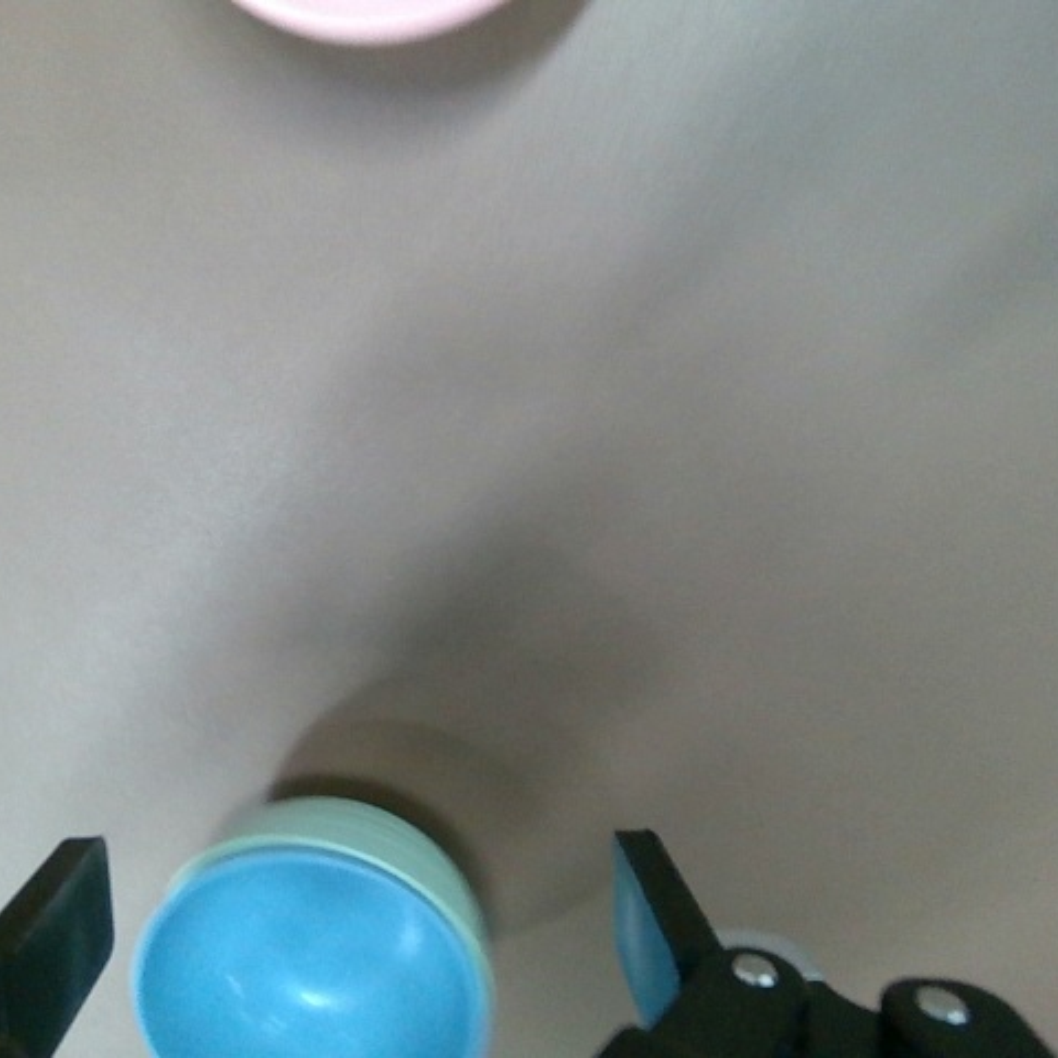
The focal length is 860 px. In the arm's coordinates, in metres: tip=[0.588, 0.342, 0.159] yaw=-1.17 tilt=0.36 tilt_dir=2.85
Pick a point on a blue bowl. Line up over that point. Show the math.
Blue bowl: pixel (287, 953)
Where the gripper would land: (484, 542)
Offset right in the picture ≈ -0.060 m
Offset up in the picture ≈ -0.141 m
Picture right, in the arm's axes = (cos(yaw), sin(yaw)) = (cos(-1.17), sin(-1.17)) = (0.390, -0.921)
Picture up, in the arm's axes = (-sin(yaw), cos(yaw)) = (0.921, 0.390)
Move = offset right × picture right + offset up × picture up = -0.060 × (0.390, -0.921) + (-0.141) × (0.921, 0.390) = (-0.153, 0.000) m
Goal = tip + move = (0.588, 0.342) + (-0.153, 0.000) = (0.435, 0.342) m
Distance to move = √((-0.153)² + 0.000²) = 0.153 m
Lined up to begin with (within 0.02 m)? 0.153 ≥ 0.02, so no
